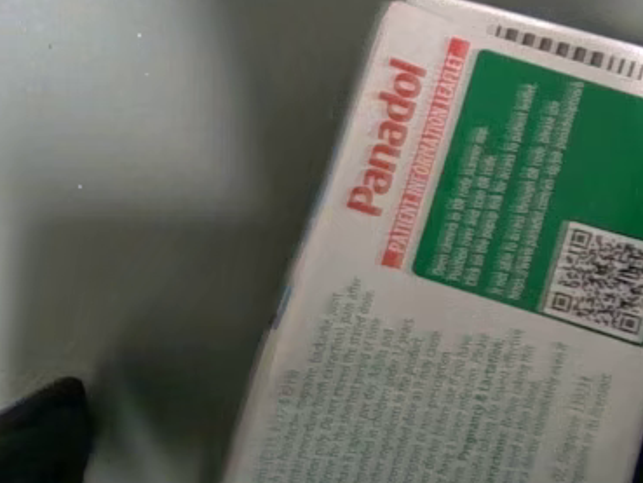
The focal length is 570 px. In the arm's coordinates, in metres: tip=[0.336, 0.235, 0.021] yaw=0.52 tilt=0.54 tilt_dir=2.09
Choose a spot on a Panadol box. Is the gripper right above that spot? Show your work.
Panadol box: pixel (473, 297)
Spot straight below the gripper: (332, 410)
Error right in the picture ≈ 0.019 m
Error up in the picture ≈ 0.020 m
Picture right, in the arm's axes = (cos(yaw), sin(yaw)) = (cos(0.52), sin(0.52)) = (0.868, 0.497)
Picture up, in the arm's axes = (-sin(yaw), cos(yaw)) = (-0.497, 0.868)
Move = error right × picture right + error up × picture up = 0.019 × (0.868, 0.497) + 0.020 × (-0.497, 0.868) = (0.007, 0.027) m
Target = tip + move = (0.336, 0.235) + (0.007, 0.027) = (0.343, 0.262) m
Length of the move = √(0.007² + 0.027²) = 0.028 m
Lined up (within 0.02 m)? 0.028 ≥ 0.02, so no
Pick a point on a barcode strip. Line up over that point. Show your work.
Barcode strip: pixel (568, 54)
Spot straight below the gripper: (332, 410)
Error right in the picture ≈ 0.033 m
Error up in the picture ≈ 0.053 m
Picture right, in the arm's axes = (cos(yaw), sin(yaw)) = (cos(0.52), sin(0.52)) = (0.868, 0.497)
Picture up, in the arm's axes = (-sin(yaw), cos(yaw)) = (-0.497, 0.868)
Move = error right × picture right + error up × picture up = 0.033 × (0.868, 0.497) + 0.053 × (-0.497, 0.868) = (0.002, 0.062) m
Target = tip + move = (0.336, 0.235) + (0.002, 0.062) = (0.338, 0.297) m
Length of the move = √(0.002² + 0.062²) = 0.062 m
Lined up to begin with (within 0.02 m)? 0.062 ≥ 0.02, so no
